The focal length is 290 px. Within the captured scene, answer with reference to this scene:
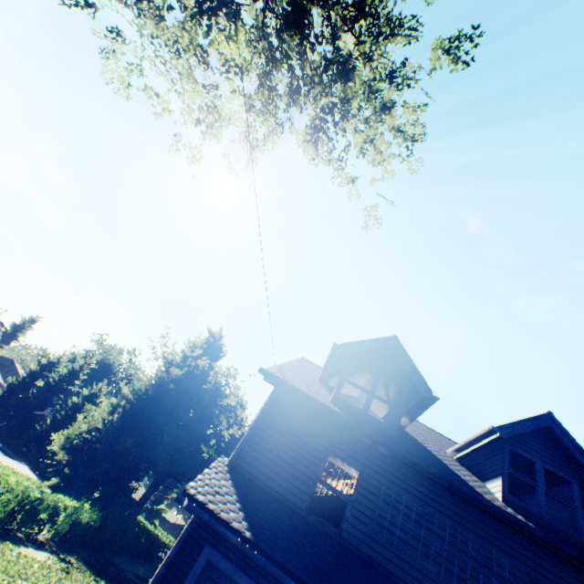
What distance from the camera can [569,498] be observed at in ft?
27.1

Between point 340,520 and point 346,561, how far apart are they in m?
9.20

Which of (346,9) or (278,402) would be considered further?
(278,402)

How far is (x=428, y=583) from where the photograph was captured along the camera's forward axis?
20.3 feet

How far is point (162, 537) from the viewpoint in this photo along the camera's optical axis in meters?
58.8

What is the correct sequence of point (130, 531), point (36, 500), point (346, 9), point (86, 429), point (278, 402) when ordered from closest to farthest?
point (346, 9) → point (278, 402) → point (36, 500) → point (130, 531) → point (86, 429)

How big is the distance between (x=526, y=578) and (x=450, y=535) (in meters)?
1.67

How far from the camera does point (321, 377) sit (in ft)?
36.1

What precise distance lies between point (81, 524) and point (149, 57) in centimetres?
2692

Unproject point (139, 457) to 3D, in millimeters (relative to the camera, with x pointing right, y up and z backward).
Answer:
(-17175, -18611, -32812)

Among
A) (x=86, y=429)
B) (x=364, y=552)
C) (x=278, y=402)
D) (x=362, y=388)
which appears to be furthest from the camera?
(x=86, y=429)

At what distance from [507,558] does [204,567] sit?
6.76 meters

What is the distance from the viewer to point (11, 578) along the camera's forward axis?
9.05 meters

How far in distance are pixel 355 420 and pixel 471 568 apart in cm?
376

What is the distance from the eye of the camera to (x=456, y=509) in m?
7.20

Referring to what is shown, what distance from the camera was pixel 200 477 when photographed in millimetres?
6184

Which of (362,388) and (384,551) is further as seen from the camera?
(362,388)

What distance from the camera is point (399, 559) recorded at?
20.9 ft

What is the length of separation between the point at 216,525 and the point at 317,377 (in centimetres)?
704

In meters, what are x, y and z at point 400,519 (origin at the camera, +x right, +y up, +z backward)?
(2.54, -5.35, -6.86)

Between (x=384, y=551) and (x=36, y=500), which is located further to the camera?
(x=36, y=500)

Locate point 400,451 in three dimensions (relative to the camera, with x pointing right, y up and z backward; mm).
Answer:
(2795, -4115, -7547)

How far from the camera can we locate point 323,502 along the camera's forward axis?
9.16 metres
